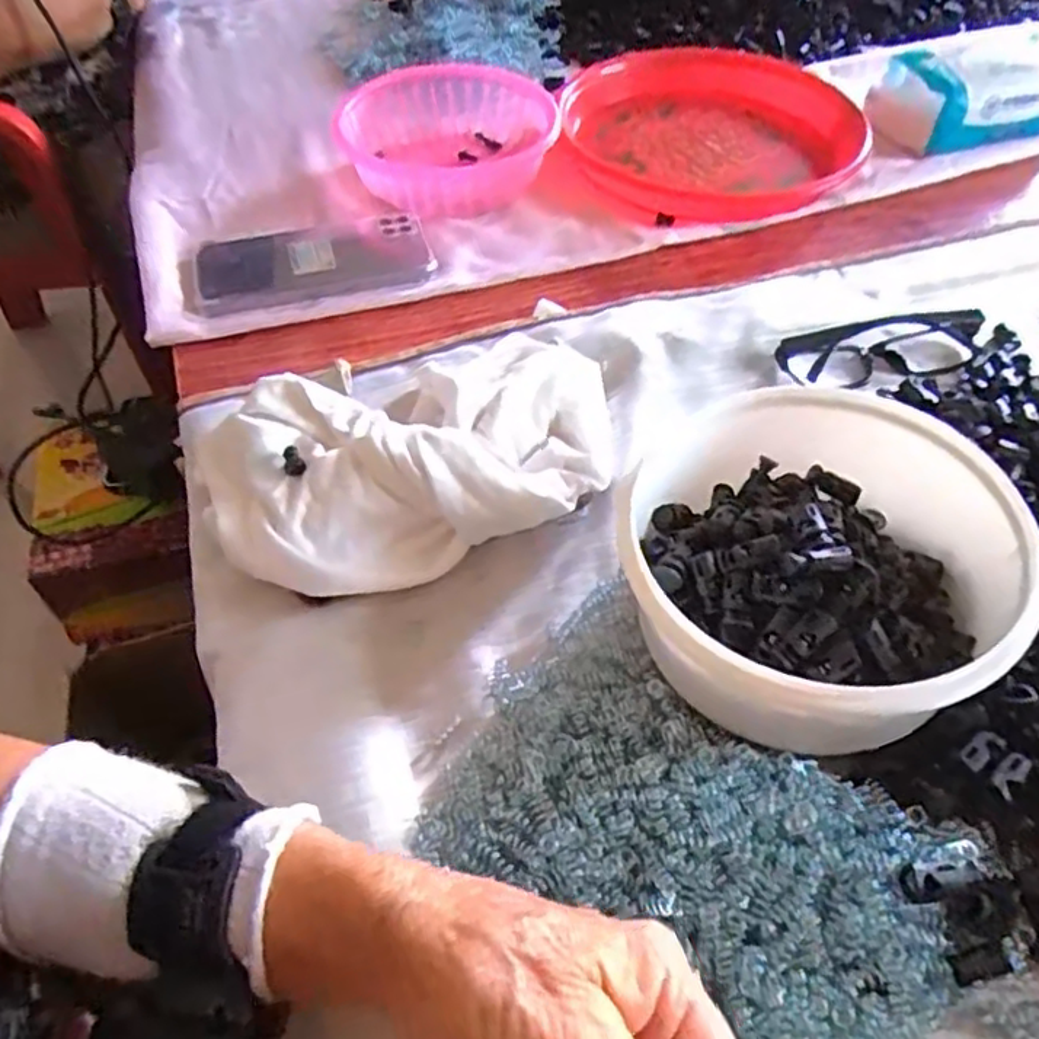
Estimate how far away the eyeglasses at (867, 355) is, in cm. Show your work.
Edge pixels: (775, 362), (980, 330)
Real size ~ 13.0 cm
Apparent size = sqrt((980 - 775)**2 + (362 - 330)**2) = 207 px
Focal length ~ 810 px
Depth = focal length * real size / apparent size = 810 * 13.0 / 207 = 50.9 cm
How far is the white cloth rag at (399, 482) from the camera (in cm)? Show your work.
Edge pixels: (209, 504), (613, 435)
Real size ~ 22.0 cm
Apparent size = sqrt((613 - 209)**2 + (504 - 435)**2) = 410 px
Depth = focal length * real size / apparent size = 810 * 22.0 / 410 = 43.5 cm
